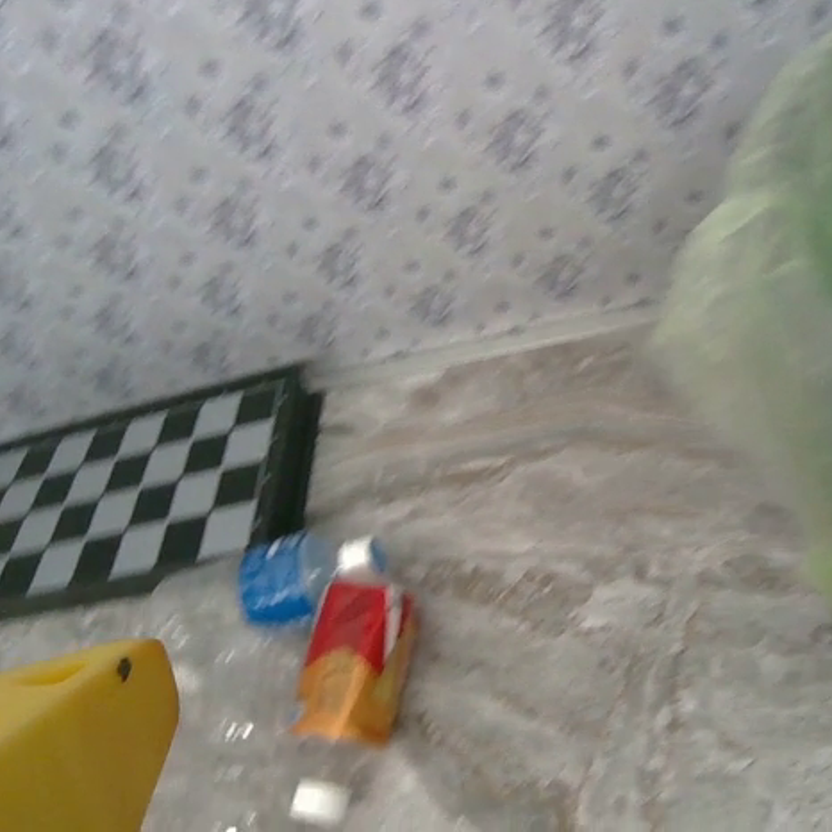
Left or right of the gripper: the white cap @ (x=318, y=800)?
left

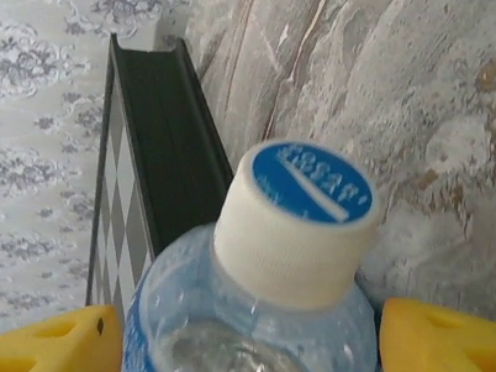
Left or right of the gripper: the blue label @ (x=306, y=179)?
right

